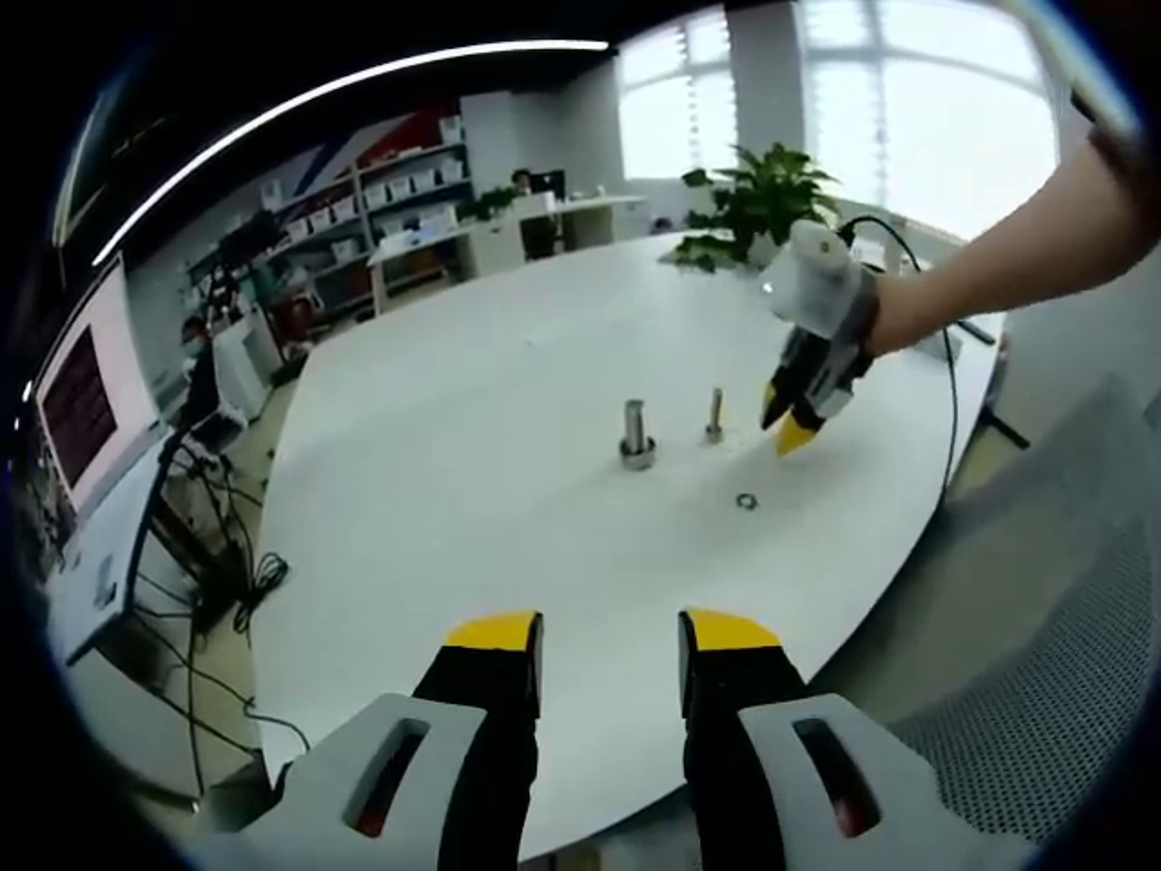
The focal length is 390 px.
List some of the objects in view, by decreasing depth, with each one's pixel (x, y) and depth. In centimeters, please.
- computer monitor: [548, 180], 311.2 cm
- green potted plant: [496, 200], 279.7 cm
- white desk: [485, 249], 264.1 cm
- green potted plant: [757, 204], 72.1 cm
- white desk: [577, 440], 41.7 cm
- metal nut: [639, 461], 36.6 cm
- metal bolt: [635, 450], 36.4 cm

